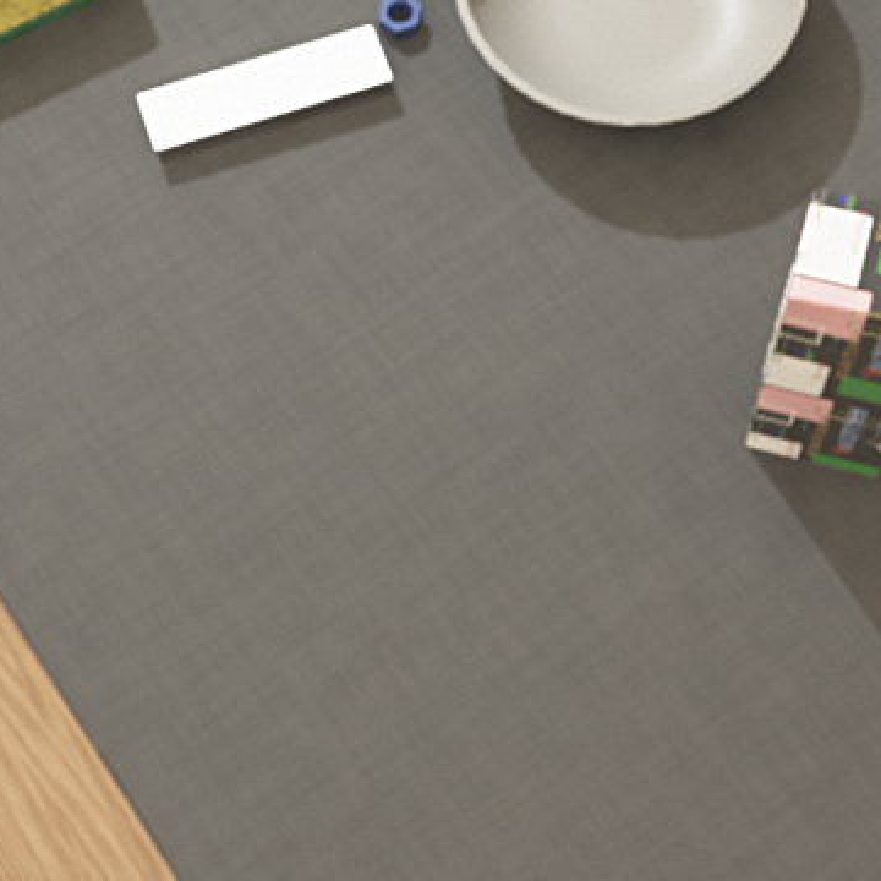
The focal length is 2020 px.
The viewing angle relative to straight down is 22 degrees.
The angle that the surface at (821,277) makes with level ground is 0 degrees.
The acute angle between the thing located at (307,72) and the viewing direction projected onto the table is 75 degrees.
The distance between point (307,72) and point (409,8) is 4.3 centimeters.
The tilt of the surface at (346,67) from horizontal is 0 degrees.
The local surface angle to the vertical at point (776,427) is 0 degrees.
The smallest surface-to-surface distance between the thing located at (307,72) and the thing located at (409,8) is 0.5 centimeters.
